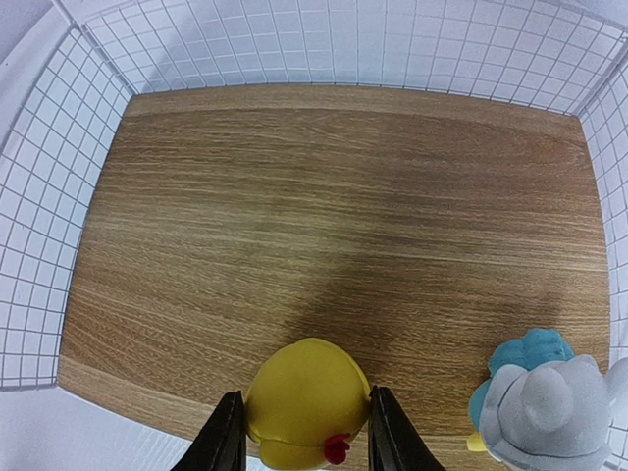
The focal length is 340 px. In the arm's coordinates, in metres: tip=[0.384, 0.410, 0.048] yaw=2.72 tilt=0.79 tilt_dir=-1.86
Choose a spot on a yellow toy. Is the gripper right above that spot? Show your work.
Yellow toy: pixel (306, 402)
Spot straight below the gripper: (305, 408)
Gap right in the picture ~ 0.002 m
Gap up in the picture ~ 0.004 m
Picture right, in the arm's axes = (cos(yaw), sin(yaw)) = (cos(2.72), sin(2.72)) = (-0.912, 0.409)
Picture up, in the arm's axes = (-sin(yaw), cos(yaw)) = (-0.409, -0.912)
Move = gap right * picture right + gap up * picture up = 0.002 * (-0.912, 0.409) + 0.004 * (-0.409, -0.912) = (-0.003, -0.003) m
Target = tip + move = (0.384, 0.410) + (-0.003, -0.003) = (0.381, 0.407) m
Distance to move = sqrt((-0.003)**2 + (-0.003)**2) = 0.004 m
Lined up (within 0.02 m)? 0.004 < 0.02, so yes
